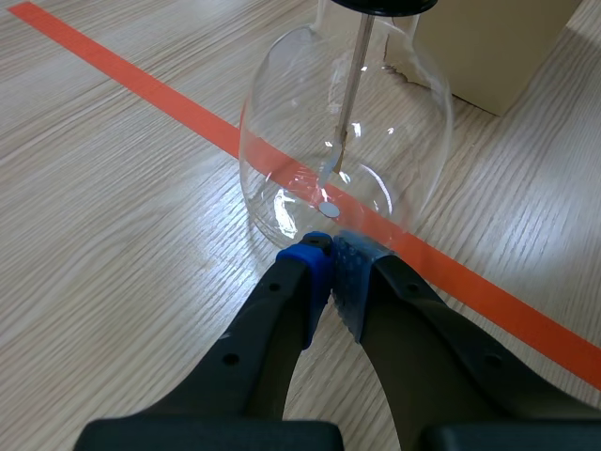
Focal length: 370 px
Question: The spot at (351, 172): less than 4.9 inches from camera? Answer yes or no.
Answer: No.

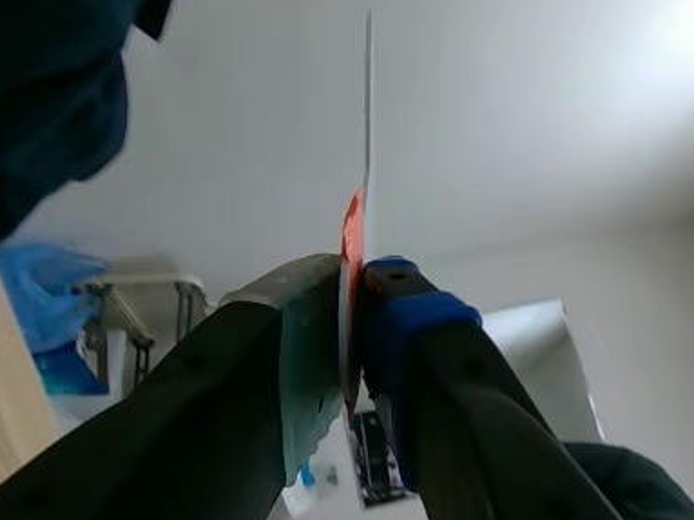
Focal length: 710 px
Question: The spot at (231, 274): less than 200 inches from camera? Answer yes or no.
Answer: Yes.

